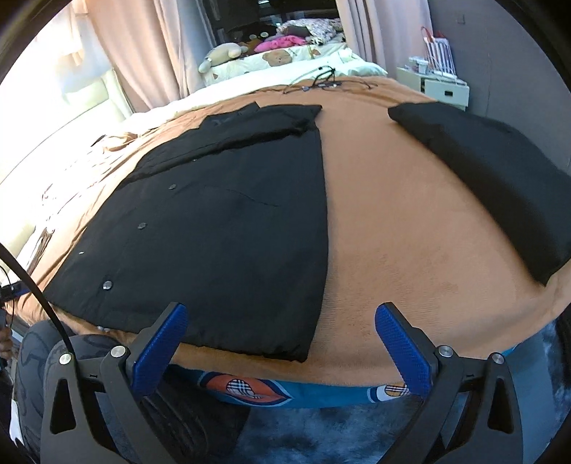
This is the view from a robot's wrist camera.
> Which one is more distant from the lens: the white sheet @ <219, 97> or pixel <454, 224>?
the white sheet @ <219, 97>
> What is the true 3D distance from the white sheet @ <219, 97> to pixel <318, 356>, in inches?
39 inches
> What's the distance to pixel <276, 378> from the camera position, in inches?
6 inches
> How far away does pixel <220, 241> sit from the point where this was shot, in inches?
10 inches
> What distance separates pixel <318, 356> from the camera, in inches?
7 inches
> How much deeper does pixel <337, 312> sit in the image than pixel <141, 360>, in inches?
5 inches
